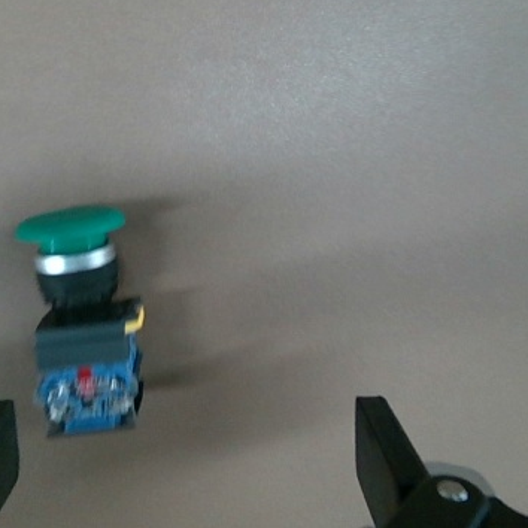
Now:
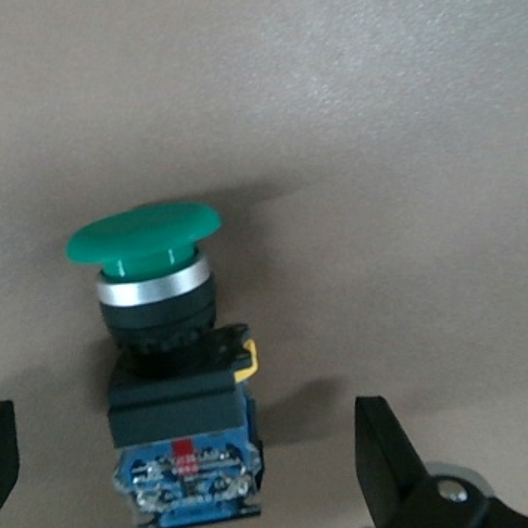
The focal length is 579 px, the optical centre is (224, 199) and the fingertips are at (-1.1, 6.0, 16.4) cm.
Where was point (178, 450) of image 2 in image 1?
[81, 377]
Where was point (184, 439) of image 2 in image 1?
[86, 369]
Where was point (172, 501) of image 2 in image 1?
[74, 415]
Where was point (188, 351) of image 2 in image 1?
[93, 307]
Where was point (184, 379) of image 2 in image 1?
[88, 326]
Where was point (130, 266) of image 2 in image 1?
[59, 245]
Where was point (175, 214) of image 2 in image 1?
[95, 213]
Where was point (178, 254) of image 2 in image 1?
[94, 240]
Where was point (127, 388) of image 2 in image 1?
[49, 330]
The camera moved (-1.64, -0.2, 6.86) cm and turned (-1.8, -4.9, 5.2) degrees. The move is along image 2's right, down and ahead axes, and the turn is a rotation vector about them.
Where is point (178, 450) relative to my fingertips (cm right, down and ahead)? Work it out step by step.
Same point in image 1: (81, 377)
Lens distortion: small
Corrected for the turn = (81, 377) rotated by (1.8, 4.9, -5.2) degrees = (149, 364)
Shift in y = 364 − 450 = -86 px
Pixels from centre = 364 − 199 = 165 px
Depth = (focal length × move down − pixels from centre × move ahead) ÷ shift = (579 × (-0.2) − 165 × 6.86) ÷ (-86) = (-115.8 − 1131.9) ÷ (-86) = -1247.7 ÷ (-86) = 14.5 cm
Right of the camera = (x − centre x) × depth ÷ focal length = (178 − 224) × 14.5 ÷ 579 = -1.2 cm
Down from the camera = (y − centre y) × depth ÷ focal length = (450 − 199) × 14.5 ÷ 579 = 6.3 cm
Offset = (right, down, depth) − fingertips = (-1.2, 6.3, 14.5) − (-1.1, 6.0, 16.4) = (-0.1, 0.3, -1.9) cm
Would closing now pinch that exact spot? yes
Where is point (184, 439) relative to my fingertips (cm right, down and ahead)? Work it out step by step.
Same point in image 1: (86, 369)
Lens distortion: small
Corrected for the turn = (86, 369) rotated by (1.8, 4.9, -5.2) degrees = (153, 356)
Shift in y = 356 − 439 = -83 px
Pixels from centre = 356 − 199 = 157 px
Depth = (focal length × move down − pixels from centre × move ahead) ÷ shift = (579 × (-0.2) − 157 × 6.86) ÷ (-83) = (-115.8 − 1077.02) ÷ (-83) = -1192.82 ÷ (-83) = 14.4 cm
Right of the camera = (x − centre x) × depth ÷ focal length = (184 − 224) × 14.4 ÷ 579 = -1.0 cm
Down from the camera = (y − centre y) × depth ÷ focal length = (439 − 199) × 14.4 ÷ 579 = 6.0 cm
Offset = (right, down, depth) − fingertips = (-1.0, 6.0, 14.4) − (-1.1, 6.0, 16.4) = (0.1, 0.0, -2.0) cm
Would closing now pinch that exact spot? yes
